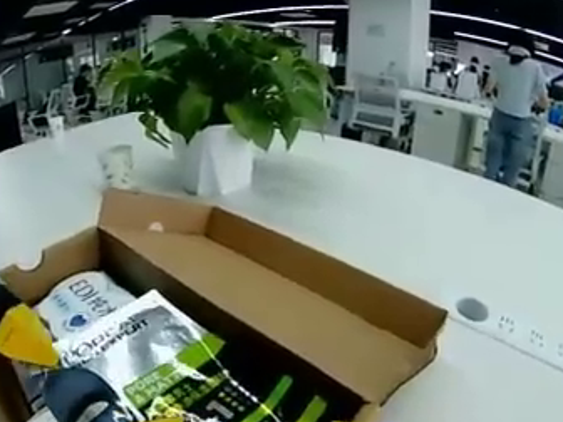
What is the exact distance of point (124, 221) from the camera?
34.1 cm

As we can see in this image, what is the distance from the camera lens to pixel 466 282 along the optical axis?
0.399 m

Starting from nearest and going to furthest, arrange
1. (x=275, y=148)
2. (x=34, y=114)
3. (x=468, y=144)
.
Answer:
1. (x=275, y=148)
2. (x=468, y=144)
3. (x=34, y=114)

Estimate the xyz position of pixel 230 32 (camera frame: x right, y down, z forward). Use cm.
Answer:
(-7.0, -26.9, 47.9)

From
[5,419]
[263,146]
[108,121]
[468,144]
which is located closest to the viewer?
[5,419]

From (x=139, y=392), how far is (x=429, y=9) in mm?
6461

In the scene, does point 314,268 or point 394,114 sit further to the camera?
point 394,114

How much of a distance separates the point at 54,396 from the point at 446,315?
298 millimetres

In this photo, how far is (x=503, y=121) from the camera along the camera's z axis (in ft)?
7.050

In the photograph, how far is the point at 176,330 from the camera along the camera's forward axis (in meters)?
0.220

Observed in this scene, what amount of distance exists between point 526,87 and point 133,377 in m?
2.688

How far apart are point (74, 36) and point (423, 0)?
19.723 feet

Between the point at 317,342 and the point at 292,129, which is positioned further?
the point at 292,129

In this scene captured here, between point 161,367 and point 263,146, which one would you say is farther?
point 263,146

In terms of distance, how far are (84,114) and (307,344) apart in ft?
18.215

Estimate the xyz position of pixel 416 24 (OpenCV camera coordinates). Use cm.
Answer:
(209.5, -293.6, 466.6)

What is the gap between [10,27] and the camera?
426.5cm

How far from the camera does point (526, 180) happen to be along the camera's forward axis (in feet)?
7.649

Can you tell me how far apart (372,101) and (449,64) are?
10.871 feet

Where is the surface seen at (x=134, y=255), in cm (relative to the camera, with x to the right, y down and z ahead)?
(-12.1, 3.5, 27.3)

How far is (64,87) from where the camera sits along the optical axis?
179.41 inches

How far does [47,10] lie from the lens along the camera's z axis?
431.0cm

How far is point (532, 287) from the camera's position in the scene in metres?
0.390
